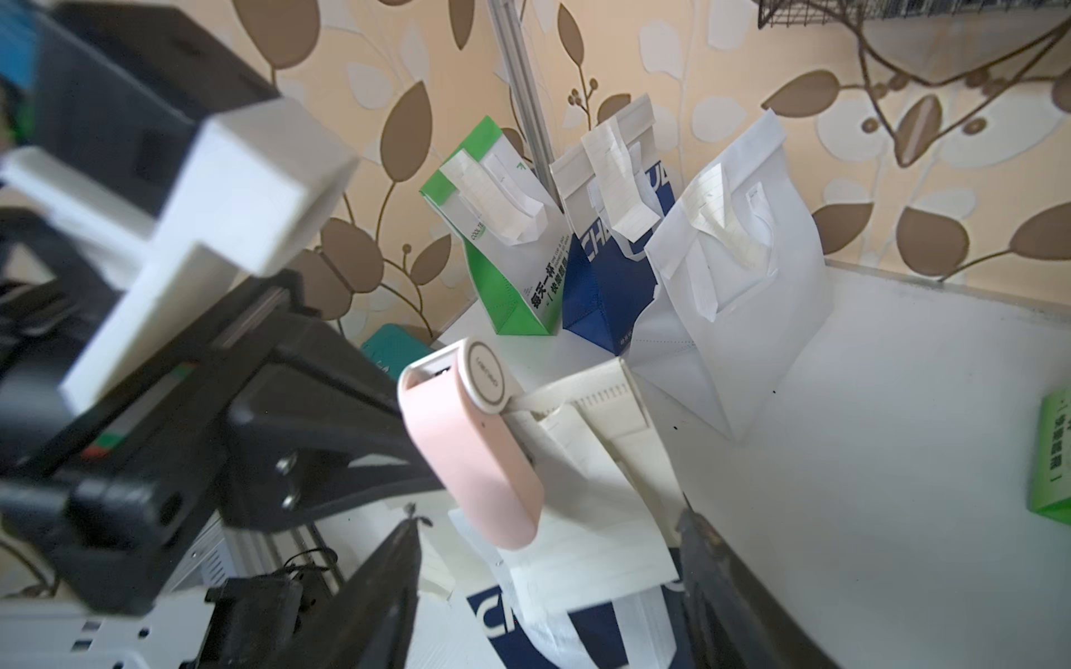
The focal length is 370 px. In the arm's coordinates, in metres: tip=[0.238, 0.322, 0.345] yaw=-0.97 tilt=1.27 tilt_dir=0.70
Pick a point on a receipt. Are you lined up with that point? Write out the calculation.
Receipt: pixel (585, 457)
Spot straight below the gripper: (607, 612)
Offset right in the image ≈ 0.007 m (measured in the arm's xy plane; from this camera angle, the point appears left of the landing spot)
Offset up in the image ≈ 0.032 m
Image right, in the arm's axes = (cos(yaw), sin(yaw)) = (cos(-0.97), sin(-0.97)) = (0.565, -0.825)
Image up, in the arm's axes = (-sin(yaw), cos(yaw)) = (0.825, 0.565)
Move = offset right · image right + offset up · image up = 0.007 · (0.565, -0.825) + 0.032 · (0.825, 0.565) = (0.030, 0.012) m
Goal = tip + move = (0.238, 0.322) + (0.030, 0.012) = (0.268, 0.334) m
Distance to move = √(0.030² + 0.012²) = 0.032 m
Lined up (within 0.02 m)? 0.032 ≥ 0.02, so no
